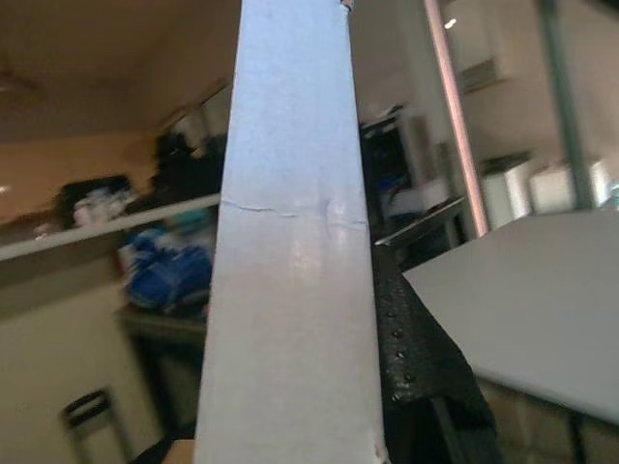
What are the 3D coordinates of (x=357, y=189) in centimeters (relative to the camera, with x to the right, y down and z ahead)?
(0.7, -0.6, 6.5)

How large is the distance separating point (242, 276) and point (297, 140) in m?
0.02

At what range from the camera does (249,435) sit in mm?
62

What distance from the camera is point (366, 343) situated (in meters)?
0.06

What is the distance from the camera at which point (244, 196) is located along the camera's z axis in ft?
0.21

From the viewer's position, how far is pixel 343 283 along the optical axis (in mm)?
62

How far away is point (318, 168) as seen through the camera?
6.5 cm

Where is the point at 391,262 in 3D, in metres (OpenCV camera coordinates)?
(0.014, 0.007, 0.072)

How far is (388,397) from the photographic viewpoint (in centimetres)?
6.3

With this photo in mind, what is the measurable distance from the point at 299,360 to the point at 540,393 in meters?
0.41

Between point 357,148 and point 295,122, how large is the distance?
0.038ft

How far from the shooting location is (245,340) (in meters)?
0.06

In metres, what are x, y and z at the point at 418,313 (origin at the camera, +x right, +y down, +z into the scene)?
(0.018, 0.015, 0.067)

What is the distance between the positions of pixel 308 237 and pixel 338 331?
16 millimetres

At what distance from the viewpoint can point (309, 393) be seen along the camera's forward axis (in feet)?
0.21

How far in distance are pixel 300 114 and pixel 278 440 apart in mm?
54

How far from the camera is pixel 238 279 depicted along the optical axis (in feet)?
0.20

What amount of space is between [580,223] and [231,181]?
40.30 inches
